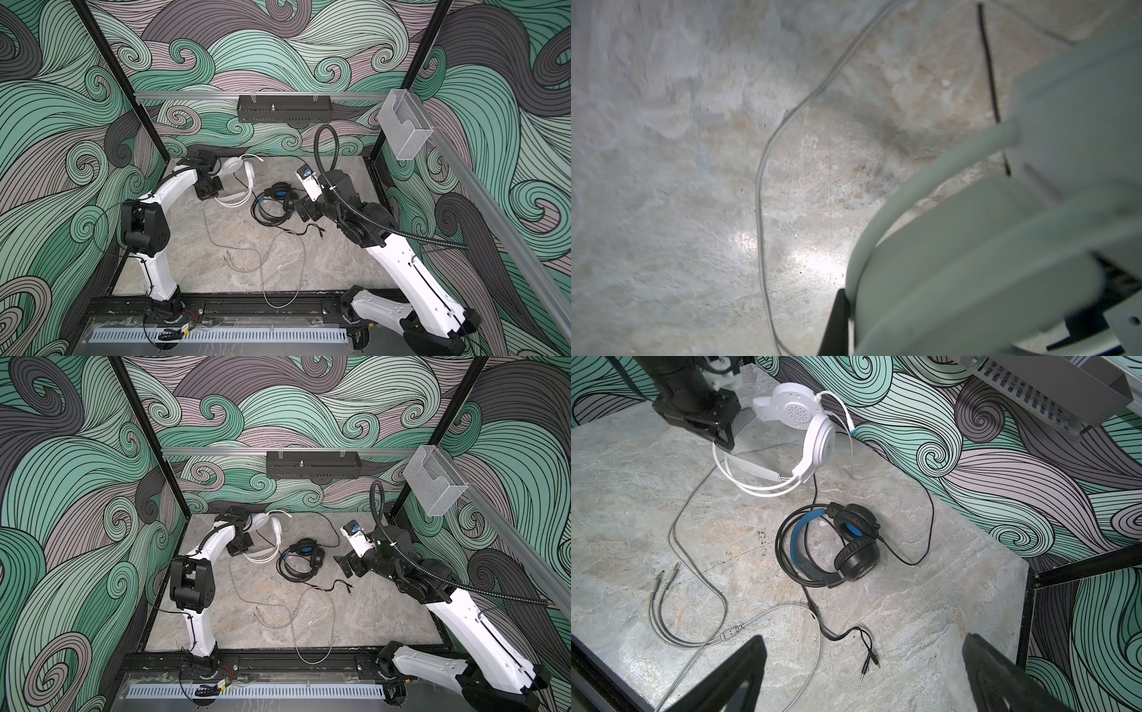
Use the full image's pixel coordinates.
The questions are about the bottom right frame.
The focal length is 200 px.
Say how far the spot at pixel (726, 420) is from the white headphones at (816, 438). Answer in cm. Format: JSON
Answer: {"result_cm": 14}
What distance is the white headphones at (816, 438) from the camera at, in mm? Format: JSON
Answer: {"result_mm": 340}
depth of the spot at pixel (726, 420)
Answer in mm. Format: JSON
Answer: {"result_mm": 313}
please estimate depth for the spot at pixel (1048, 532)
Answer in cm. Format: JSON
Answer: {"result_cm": 55}
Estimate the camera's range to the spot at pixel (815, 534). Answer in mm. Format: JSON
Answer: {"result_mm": 488}
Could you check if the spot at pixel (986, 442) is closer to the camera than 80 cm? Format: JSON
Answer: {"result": true}
